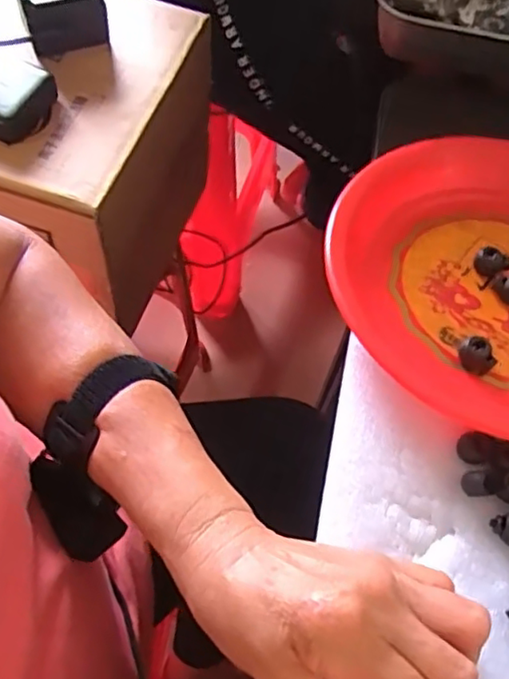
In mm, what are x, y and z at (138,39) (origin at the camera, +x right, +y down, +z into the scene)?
(-112, -282, 636)

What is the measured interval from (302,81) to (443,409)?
2.006 feet

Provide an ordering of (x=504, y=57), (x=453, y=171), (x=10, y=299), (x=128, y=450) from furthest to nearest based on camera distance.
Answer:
1. (x=504, y=57)
2. (x=453, y=171)
3. (x=10, y=299)
4. (x=128, y=450)

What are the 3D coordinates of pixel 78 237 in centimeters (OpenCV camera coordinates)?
(-14.9, -8.4, 53.7)

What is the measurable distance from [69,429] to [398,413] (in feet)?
0.60

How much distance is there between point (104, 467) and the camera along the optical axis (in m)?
0.31

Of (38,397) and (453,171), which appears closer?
(38,397)

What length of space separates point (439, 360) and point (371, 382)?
1.61 inches

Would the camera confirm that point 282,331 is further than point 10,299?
Yes

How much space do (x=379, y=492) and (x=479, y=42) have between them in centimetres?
34.5

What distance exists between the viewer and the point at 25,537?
0.952 feet

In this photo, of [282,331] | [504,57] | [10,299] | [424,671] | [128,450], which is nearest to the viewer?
[424,671]

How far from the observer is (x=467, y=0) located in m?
0.48

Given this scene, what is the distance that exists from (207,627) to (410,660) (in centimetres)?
8.8

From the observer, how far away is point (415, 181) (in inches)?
17.49

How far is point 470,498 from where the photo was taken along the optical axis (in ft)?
1.09

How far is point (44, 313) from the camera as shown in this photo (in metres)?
0.35

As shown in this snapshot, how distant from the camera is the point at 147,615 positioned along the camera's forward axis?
477mm

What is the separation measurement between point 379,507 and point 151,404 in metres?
0.13

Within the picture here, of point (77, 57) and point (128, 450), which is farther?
point (77, 57)

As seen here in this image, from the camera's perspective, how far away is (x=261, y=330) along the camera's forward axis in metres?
1.25

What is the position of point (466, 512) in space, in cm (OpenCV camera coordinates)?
(11.3, 9.3, 33.1)

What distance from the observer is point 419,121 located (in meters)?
0.54
